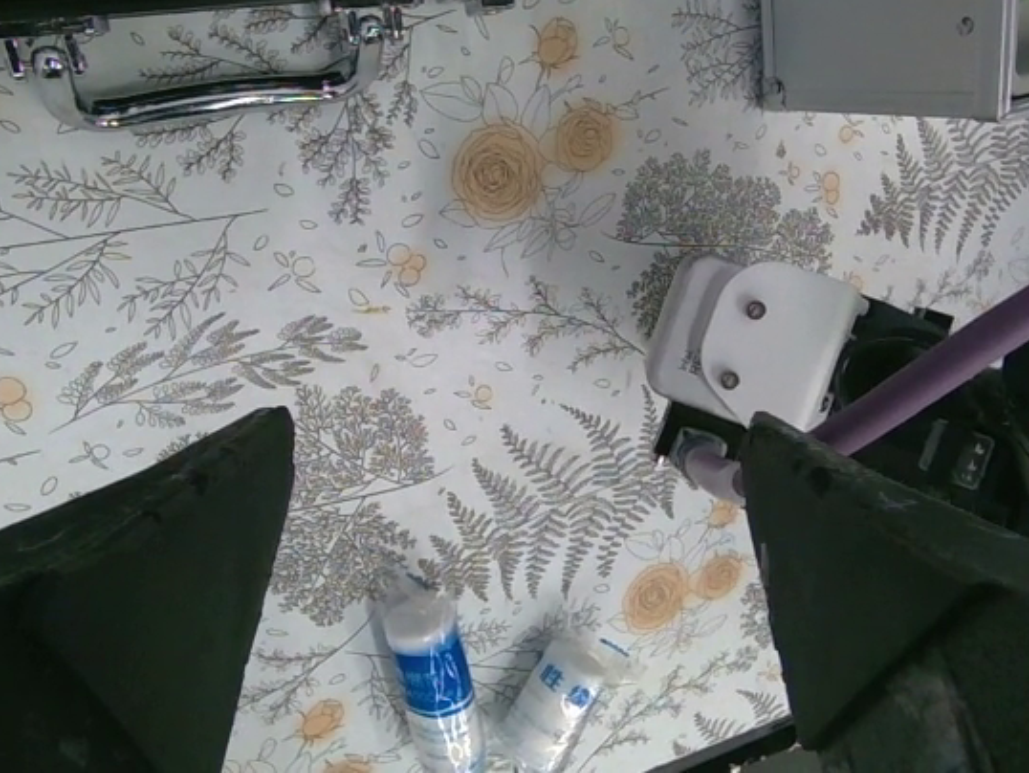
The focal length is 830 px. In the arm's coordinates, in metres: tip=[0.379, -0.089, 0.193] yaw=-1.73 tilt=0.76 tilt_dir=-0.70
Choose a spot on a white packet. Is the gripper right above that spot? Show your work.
White packet: at (582, 666)
Spot straight below the gripper: (304, 268)
Gap right in the image: about 0.113 m
Gap up in the image: about -0.193 m
Image right, in the arm's axes = (cos(yaw), sin(yaw)) = (cos(-1.73), sin(-1.73)) = (-0.159, -0.987)
Image up, in the arm's axes = (-sin(yaw), cos(yaw)) = (0.987, -0.159)
Move = gap right * image right + gap up * image up = 0.113 * (-0.159, -0.987) + (-0.193) * (0.987, -0.159) = (-0.208, -0.081) m
New position = tip + move = (0.379, -0.089) + (-0.208, -0.081) = (0.171, -0.170) m
Length of the move = sqrt((-0.208)^2 + (-0.081)^2) = 0.223 m
Lined up (within 0.02 m)? 0.223 >= 0.02, so no
